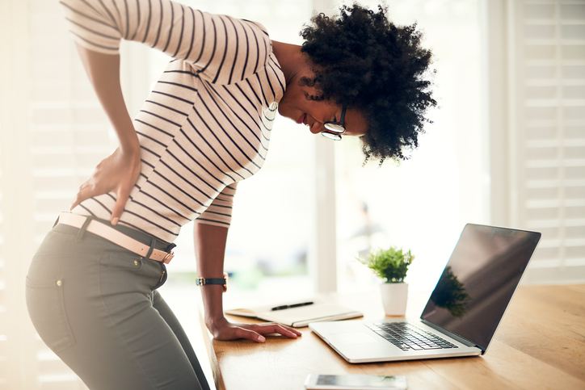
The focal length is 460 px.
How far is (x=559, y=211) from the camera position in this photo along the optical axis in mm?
2367

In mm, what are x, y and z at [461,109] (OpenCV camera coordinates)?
(1071, -542, 2916)

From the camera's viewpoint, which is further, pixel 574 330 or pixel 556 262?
pixel 556 262

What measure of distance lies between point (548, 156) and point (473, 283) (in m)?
1.70

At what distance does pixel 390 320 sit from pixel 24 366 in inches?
65.3

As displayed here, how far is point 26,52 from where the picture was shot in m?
1.95

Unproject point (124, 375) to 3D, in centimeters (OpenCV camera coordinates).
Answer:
(-29, 31, 78)

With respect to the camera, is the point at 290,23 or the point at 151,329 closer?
the point at 151,329

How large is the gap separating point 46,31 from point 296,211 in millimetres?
2422

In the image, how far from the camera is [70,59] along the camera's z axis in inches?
78.0

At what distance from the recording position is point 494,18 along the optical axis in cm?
235

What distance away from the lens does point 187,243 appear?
413 centimetres

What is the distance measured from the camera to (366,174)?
2732 mm

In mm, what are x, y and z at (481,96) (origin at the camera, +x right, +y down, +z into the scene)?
(998, -519, 2428)

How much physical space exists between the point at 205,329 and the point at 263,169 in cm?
200

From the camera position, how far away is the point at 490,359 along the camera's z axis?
0.84m

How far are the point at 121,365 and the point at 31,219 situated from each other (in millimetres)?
1456

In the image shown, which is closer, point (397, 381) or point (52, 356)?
point (397, 381)

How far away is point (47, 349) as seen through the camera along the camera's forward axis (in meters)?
1.98

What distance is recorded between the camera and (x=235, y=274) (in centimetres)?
451

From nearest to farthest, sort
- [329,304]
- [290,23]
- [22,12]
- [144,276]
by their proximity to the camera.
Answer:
[144,276] < [329,304] < [22,12] < [290,23]

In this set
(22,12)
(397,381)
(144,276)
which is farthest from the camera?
(22,12)

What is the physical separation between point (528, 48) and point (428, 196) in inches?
37.4
